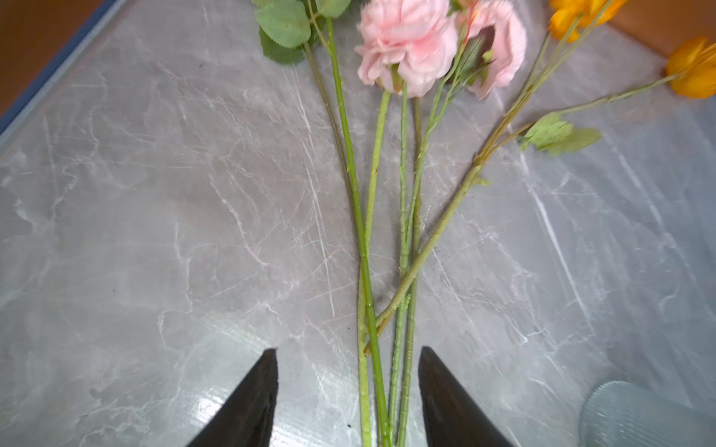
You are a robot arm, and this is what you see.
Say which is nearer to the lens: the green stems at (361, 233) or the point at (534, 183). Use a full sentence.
Depth-wise, of the green stems at (361, 233) and the point at (534, 183), the nearer is the green stems at (361, 233).
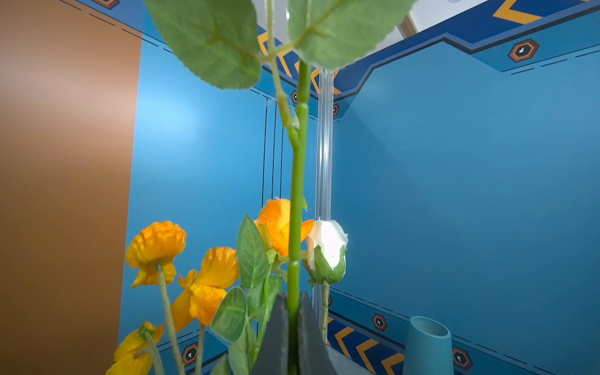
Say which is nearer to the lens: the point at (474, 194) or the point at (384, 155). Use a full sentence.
Depth-wise, of the point at (474, 194) and the point at (384, 155), the nearer is the point at (474, 194).
